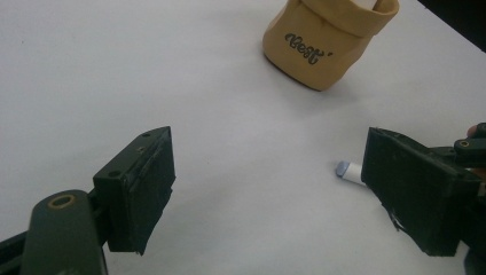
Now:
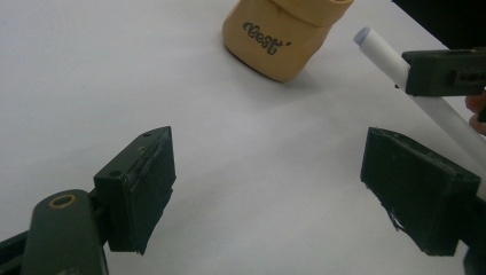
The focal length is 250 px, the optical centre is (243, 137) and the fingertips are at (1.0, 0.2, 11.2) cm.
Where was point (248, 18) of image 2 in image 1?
[290, 30]
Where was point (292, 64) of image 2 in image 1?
[332, 74]
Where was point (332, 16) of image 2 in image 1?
[375, 27]
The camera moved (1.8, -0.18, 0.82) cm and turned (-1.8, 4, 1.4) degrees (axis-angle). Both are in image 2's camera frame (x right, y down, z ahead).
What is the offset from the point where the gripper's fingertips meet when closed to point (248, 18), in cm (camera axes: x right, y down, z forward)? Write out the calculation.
Same point in image 1: (290, 30)
Lens distortion: small
Corrected for the turn = (290, 30) rotated by (1.8, -4, -1.4) degrees = (270, 21)
Parallax in x = 270 − 248 = 22 px
Pixels from centre = 270 − 243 = 27 px
Depth = (focal length × move right − pixels from centre × move ahead) ÷ parallax = (250 × 1.8 − 27 × 0.82) ÷ 22 = (450 − 22.14) ÷ 22 = 427.86 ÷ 22 = 19.4 cm
Right of the camera = (x − centre x) × depth ÷ focal length = (248 − 243) × 19.4 ÷ 250 = 0.4 cm
Down from the camera = (y − centre y) × depth ÷ focal length = (18 − 137) × 19.4 ÷ 250 = -9.2 cm
Offset = (right, down, depth) − fingertips = (0.4, -9.2, 19.4) − (1.0, 0.2, 11.2) = (-0.6, -9.4, 8.2) cm
Between the fingers? no
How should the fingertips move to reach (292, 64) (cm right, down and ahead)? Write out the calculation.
Same point in image 1: (332, 74)
Lens distortion: small
Corrected for the turn = (332, 74) rotated by (1.8, -4, -1.4) degrees = (312, 65)
Parallax in x = 312 − 292 = 20 px
Pixels from centre = 312 − 243 = 69 px
Depth = (focal length × move right − pixels from centre × move ahead) ÷ parallax = (250 × 1.8 − 69 × 0.82) ÷ 20 = (450 − 56.58) ÷ 20 = 393.42 ÷ 20 = 19.7 cm
Right of the camera = (x − centre x) × depth ÷ focal length = (292 − 243) × 19.7 ÷ 250 = 3.9 cm
Down from the camera = (y − centre y) × depth ÷ focal length = (64 − 137) × 19.7 ÷ 250 = -5.8 cm
Offset = (right, down, depth) − fingertips = (3.9, -5.8, 19.7) − (1.0, 0.2, 11.2) = (2.9, -6.0, 8.5) cm
Between the fingers? no
